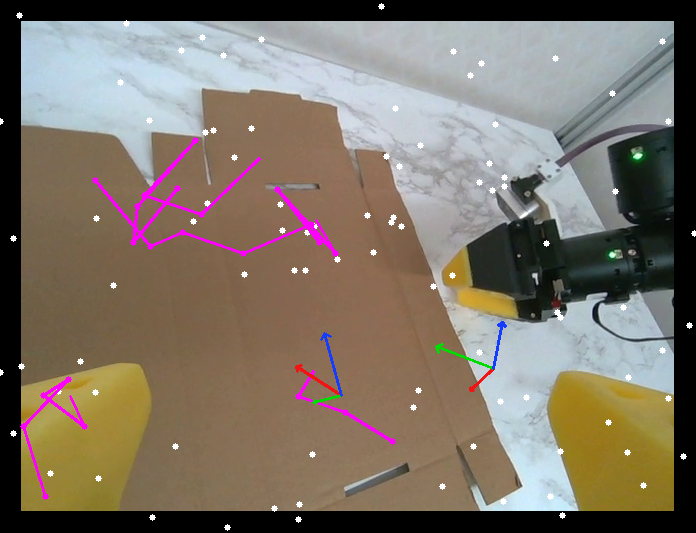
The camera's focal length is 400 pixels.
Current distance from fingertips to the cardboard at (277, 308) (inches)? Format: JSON {"value_in": 9.9}
